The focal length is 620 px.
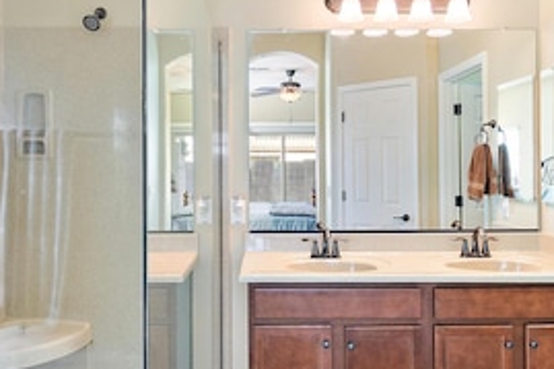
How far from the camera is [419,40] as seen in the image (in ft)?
10.3

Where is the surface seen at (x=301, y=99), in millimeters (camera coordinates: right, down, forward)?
(121, -432, 3151)

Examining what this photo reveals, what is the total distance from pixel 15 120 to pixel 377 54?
1974 mm

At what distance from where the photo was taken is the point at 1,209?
169 centimetres

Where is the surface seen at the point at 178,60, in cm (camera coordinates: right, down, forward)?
(-32, -40, 200)

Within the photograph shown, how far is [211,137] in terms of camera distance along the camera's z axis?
264 cm

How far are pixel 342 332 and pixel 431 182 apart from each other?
968 millimetres

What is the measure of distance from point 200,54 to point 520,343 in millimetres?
1756

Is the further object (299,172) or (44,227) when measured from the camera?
(299,172)

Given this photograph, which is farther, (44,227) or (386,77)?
(386,77)

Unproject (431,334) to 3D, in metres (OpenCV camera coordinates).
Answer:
(0.63, 0.62, 2.61)

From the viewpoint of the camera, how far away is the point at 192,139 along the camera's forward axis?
7.30ft

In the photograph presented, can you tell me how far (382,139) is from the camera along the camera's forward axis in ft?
10.3

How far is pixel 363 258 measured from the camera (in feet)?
10.1

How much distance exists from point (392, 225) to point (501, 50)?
3.40 feet

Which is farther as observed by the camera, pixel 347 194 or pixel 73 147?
pixel 347 194

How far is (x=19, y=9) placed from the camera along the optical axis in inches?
67.1

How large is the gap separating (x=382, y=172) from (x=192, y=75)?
128 centimetres

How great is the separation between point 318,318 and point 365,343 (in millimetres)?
220

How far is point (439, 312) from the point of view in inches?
103

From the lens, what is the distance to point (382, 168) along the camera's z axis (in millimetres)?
3150
